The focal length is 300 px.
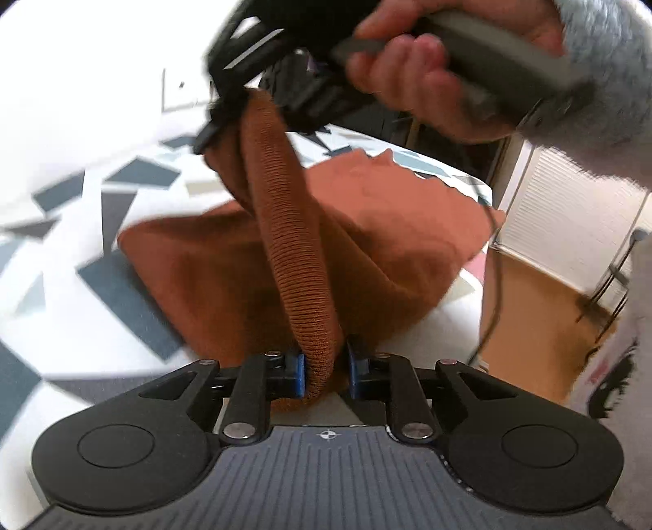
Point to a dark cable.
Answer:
(498,285)

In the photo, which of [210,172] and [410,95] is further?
[210,172]

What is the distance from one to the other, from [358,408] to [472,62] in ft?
0.602

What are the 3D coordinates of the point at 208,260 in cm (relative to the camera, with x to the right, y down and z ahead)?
(-8.9, -0.8, 21.7)

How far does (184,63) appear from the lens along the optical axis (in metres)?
0.444

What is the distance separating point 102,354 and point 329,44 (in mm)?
235

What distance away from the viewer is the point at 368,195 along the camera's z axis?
0.386m

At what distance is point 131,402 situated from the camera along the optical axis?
0.203 feet

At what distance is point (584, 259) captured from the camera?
1.532 metres

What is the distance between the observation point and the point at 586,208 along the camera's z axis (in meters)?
1.361

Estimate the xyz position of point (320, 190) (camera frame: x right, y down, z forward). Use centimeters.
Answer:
(-1.0, -10.1, 37.6)

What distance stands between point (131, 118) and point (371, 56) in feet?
1.650

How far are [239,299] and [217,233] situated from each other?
0.264 ft

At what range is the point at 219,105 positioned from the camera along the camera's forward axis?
0.162 metres

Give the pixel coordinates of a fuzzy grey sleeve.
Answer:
(607, 73)

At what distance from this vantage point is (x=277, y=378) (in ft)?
0.312

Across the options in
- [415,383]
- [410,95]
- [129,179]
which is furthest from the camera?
[129,179]

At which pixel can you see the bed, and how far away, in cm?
(135, 294), 19.9 cm

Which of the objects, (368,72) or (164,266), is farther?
(164,266)

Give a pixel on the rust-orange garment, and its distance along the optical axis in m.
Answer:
(196, 261), 0.212 m

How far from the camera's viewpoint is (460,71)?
0.321 feet
